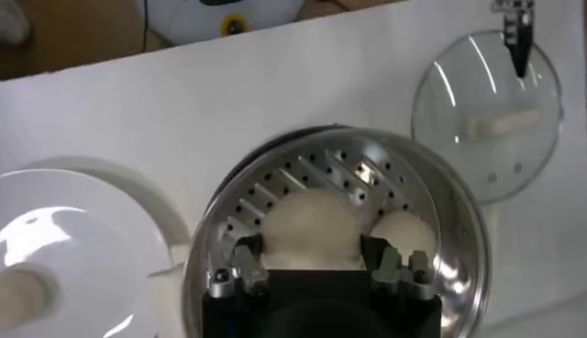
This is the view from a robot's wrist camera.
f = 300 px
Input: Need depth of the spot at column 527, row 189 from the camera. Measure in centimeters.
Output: 54.2 cm
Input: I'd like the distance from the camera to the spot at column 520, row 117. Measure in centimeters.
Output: 46.3 cm
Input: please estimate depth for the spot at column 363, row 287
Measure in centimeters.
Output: 15.2 cm
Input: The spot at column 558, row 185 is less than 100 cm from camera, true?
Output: yes
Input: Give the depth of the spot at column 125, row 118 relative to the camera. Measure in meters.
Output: 0.426 m
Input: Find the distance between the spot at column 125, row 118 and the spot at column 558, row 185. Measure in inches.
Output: 29.4 in
